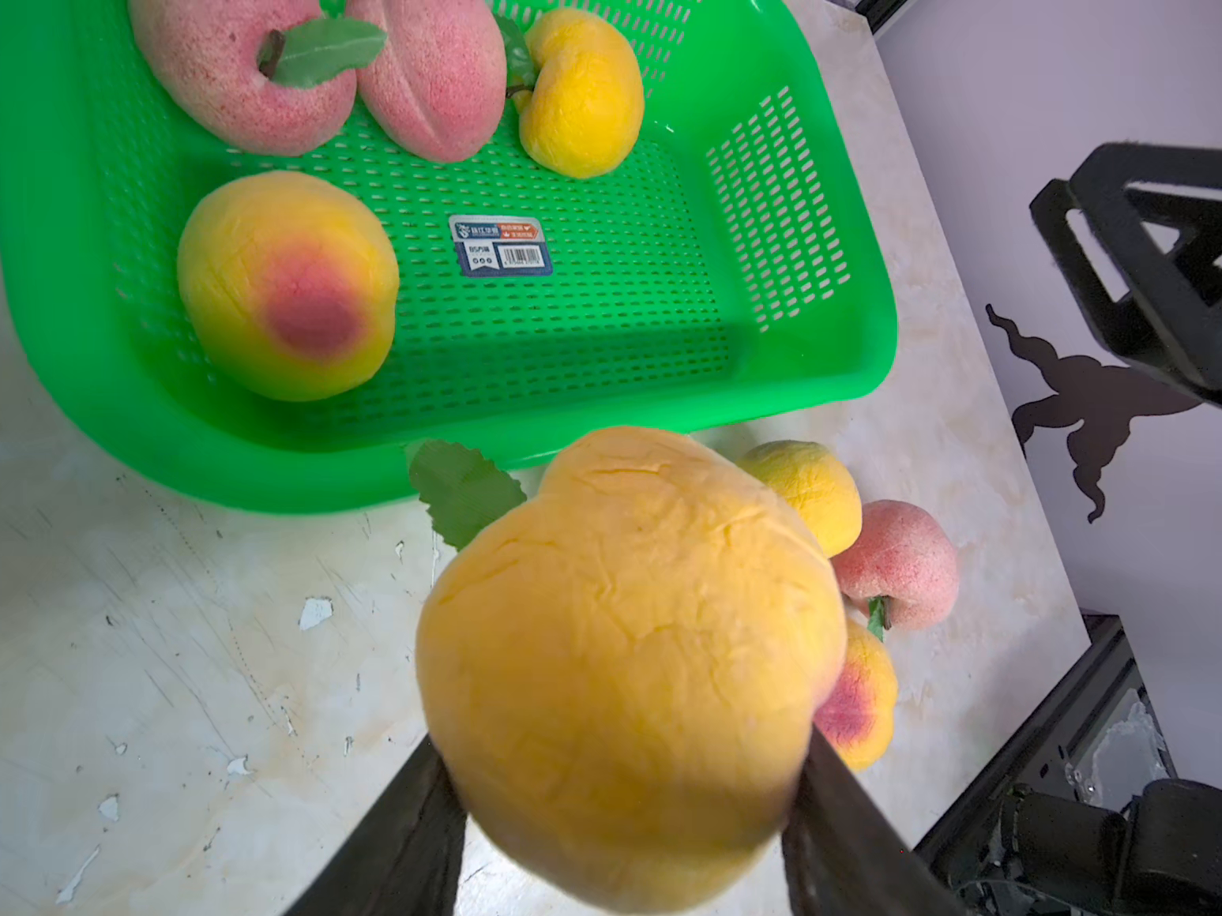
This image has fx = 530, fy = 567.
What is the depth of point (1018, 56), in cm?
57.2
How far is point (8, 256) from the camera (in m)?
0.126
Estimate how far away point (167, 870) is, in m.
0.182
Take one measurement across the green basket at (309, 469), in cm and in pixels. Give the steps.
Physical size ≈ 37.1 cm
Edge pixels: (1, 257), (883, 257)
Size in pixels = 883 - 1 = 882 px
